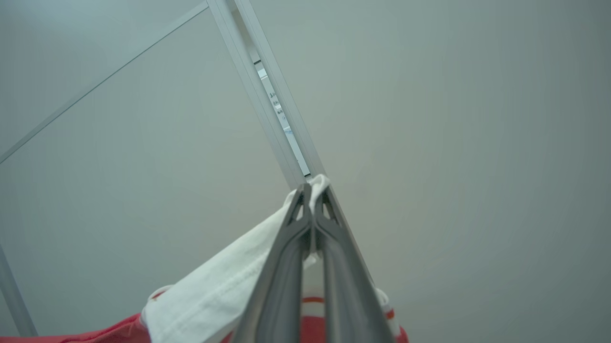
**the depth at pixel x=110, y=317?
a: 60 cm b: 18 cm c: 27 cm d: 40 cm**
a

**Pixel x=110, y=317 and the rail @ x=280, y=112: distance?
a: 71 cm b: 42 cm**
a

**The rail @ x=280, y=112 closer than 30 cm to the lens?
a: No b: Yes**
a

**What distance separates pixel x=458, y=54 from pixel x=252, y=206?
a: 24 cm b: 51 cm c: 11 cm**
b

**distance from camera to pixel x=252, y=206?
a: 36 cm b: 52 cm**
b

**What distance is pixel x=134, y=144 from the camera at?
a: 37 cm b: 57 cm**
b

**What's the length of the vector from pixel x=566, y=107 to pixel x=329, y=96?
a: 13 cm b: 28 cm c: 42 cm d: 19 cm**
c

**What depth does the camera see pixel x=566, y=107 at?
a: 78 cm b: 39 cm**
b

